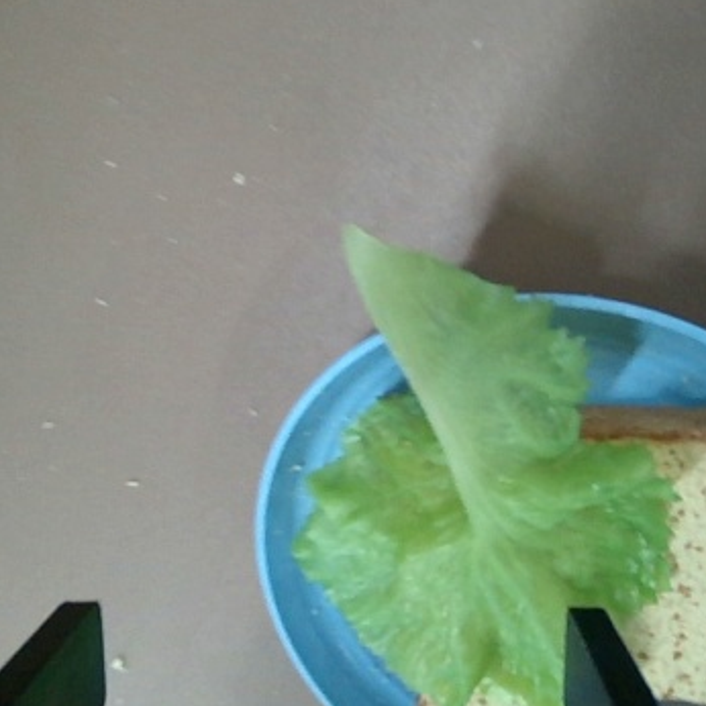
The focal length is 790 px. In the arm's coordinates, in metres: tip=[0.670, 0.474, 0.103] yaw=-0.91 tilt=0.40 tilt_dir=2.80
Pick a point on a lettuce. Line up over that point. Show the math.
Lettuce: at (468, 519)
Spot straight below the gripper: (423, 492)
Offset right in the image ≈ 0.013 m
Offset up in the image ≈ -0.004 m
Image right, in the arm's axes = (cos(yaw), sin(yaw)) = (cos(-0.91), sin(-0.91)) = (0.614, -0.790)
Image up, in the arm's axes = (-sin(yaw), cos(yaw)) = (0.790, 0.614)
Move = offset right * image right + offset up * image up = 0.013 * (0.614, -0.790) + (-0.004) * (0.790, 0.614) = (0.005, -0.013) m
Target = tip + move = (0.670, 0.474) + (0.005, -0.013) = (0.675, 0.461) m
Distance to move = sqrt(0.005^2 + (-0.013)^2) = 0.014 m
Already lined up (within 0.02 m)? 0.014 < 0.02, so yes
